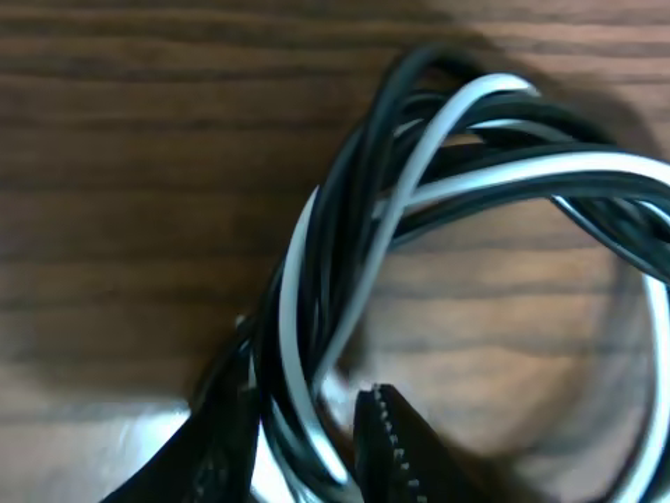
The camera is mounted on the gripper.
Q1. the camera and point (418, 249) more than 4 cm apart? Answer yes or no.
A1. yes

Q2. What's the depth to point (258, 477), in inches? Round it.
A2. 4 in

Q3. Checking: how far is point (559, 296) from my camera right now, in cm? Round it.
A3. 12 cm

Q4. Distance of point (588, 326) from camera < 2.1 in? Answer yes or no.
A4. no

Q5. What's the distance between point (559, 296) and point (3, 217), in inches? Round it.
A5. 5 in

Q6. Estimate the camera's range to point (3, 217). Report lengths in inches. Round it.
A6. 3 in

